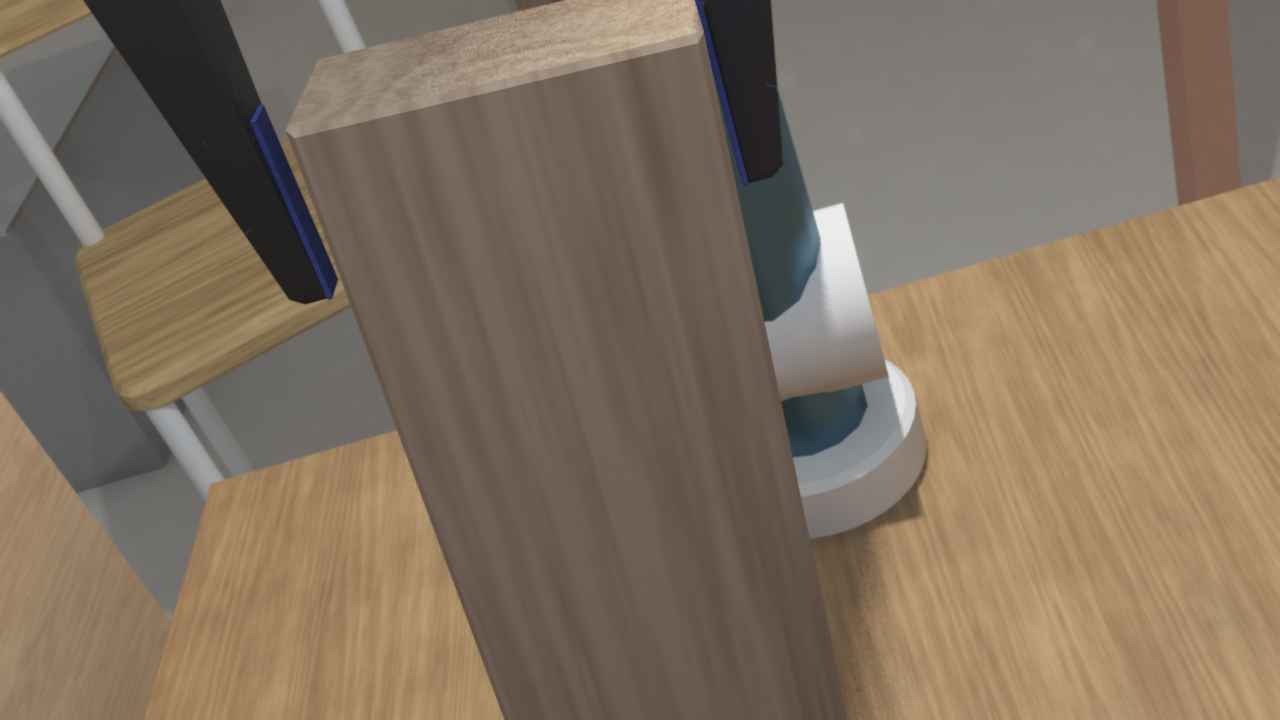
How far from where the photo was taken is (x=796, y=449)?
667 mm

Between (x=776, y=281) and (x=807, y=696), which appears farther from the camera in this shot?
(x=776, y=281)

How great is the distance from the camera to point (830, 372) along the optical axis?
0.63 m

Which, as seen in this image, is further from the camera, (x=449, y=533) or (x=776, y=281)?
(x=776, y=281)

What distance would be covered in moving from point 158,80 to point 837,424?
19.67 inches

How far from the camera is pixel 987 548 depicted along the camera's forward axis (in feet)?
2.09

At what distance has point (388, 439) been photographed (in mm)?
845

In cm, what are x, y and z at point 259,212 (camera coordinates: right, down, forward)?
(-5.4, -2.1, 20.5)

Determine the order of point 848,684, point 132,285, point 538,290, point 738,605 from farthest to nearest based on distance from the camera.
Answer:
point 132,285 → point 848,684 → point 738,605 → point 538,290

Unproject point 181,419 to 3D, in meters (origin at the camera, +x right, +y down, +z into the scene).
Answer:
(-0.460, 0.060, 1.451)

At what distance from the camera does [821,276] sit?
0.61 metres

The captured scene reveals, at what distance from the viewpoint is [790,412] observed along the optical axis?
0.65 meters

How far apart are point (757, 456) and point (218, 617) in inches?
24.09

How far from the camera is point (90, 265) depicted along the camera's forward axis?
1.67 meters

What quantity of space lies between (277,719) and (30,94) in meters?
1.91

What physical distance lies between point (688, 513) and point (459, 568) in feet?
0.12

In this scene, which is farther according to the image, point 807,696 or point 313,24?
point 313,24

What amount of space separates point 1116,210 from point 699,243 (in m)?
1.84

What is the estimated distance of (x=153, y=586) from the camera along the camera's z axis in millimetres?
1933

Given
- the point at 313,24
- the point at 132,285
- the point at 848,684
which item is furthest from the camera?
the point at 313,24

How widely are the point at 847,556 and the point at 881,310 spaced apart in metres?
0.18

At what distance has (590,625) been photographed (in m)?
0.23

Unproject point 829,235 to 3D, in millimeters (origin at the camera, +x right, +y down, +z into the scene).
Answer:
(82, -54, 622)
